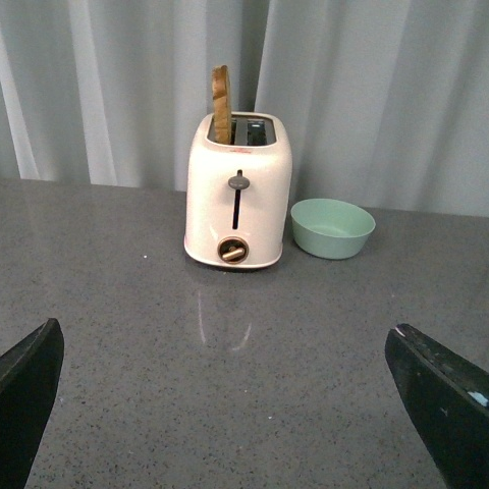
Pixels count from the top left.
How much is the width of the toaster? Give it in cm. Answer: 12.2 cm
The toaster — depth? Give it in cm. Answer: About 45.4 cm from the camera.
